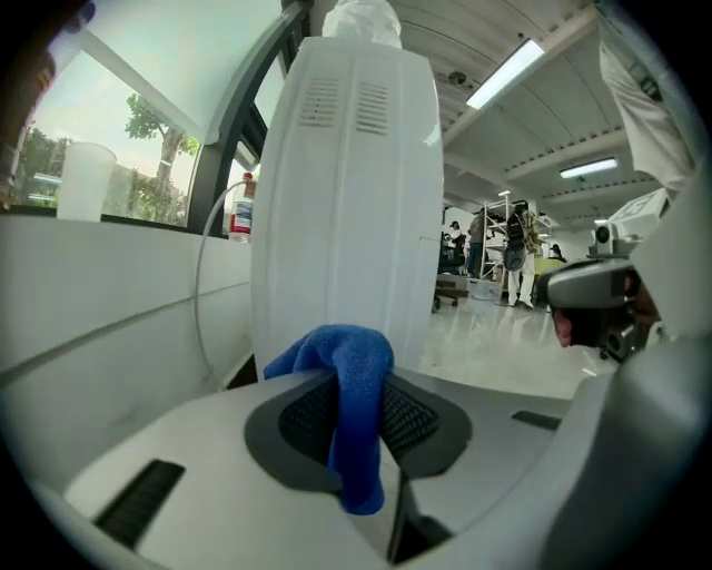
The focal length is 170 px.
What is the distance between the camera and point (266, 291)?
20.9 cm
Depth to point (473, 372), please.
51.4 cm
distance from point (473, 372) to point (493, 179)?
434.3 cm
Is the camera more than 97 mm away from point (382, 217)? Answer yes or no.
yes
